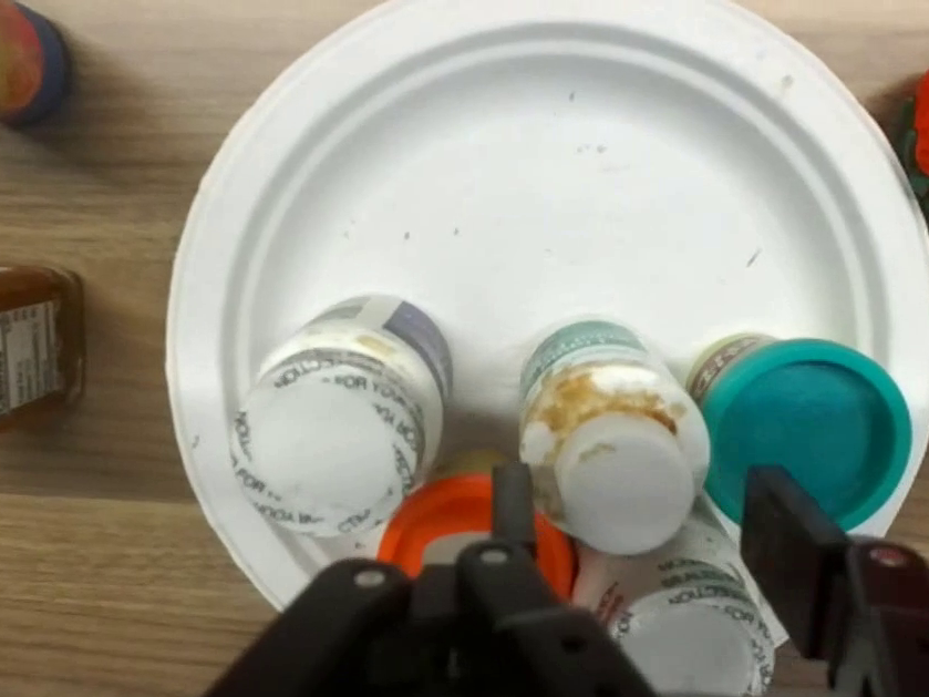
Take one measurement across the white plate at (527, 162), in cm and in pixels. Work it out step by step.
True size ≈ 20.9 cm
Edge pixels: (169, 324), (926, 232)
Size in pixels = √((926 − 169)² + (324 − 232)²) = 763 px
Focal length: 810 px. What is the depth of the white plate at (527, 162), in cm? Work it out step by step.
Depth = focal length × true size / size in pixels = 810 × 20.9 / 763 = 22.2 cm
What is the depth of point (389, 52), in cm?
21.2
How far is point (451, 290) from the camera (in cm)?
24.3
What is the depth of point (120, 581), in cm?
27.2
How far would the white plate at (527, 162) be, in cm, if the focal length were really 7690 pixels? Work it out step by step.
Depth = focal length × true size / size in pixels = 7690 × 20.9 / 763 = 210.6 cm
